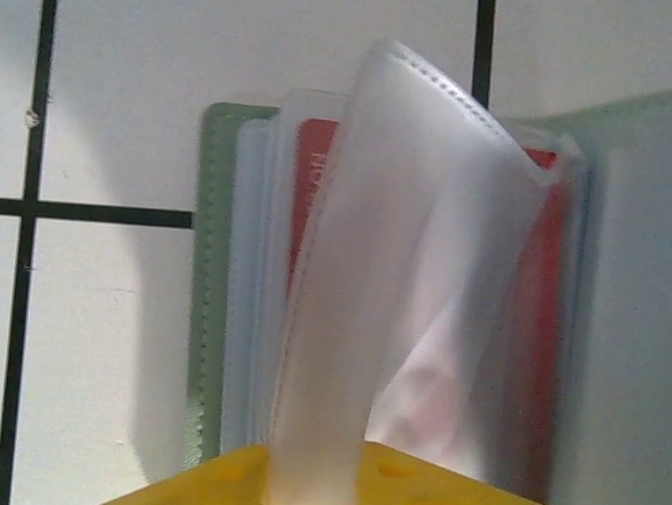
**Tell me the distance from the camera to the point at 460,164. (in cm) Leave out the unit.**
11.2

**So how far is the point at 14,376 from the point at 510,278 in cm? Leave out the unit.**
11.2

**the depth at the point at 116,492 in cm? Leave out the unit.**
11.4

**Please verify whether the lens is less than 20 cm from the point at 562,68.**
yes

